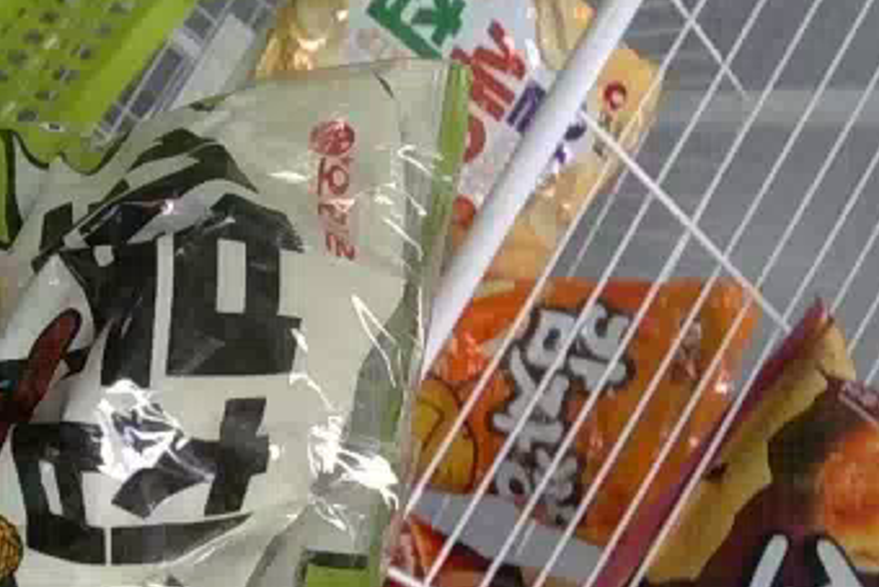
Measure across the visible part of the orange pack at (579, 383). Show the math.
Physical size: about 13.7 cm
Edges: (534, 516), (615, 282)
Size in pixels = sqrt((615 - 534)^2 + (516 - 282)^2) = 248 px
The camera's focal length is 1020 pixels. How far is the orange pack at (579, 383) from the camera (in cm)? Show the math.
Depth = focal length * physical size / size in pixels = 1020 * 13.7 / 248 = 56.3 cm
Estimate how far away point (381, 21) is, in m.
0.54
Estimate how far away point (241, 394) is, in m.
0.19
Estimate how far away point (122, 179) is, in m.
0.21
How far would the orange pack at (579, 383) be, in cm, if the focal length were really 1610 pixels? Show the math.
Depth = focal length * physical size / size in pixels = 1610 * 13.7 / 248 = 88.9 cm
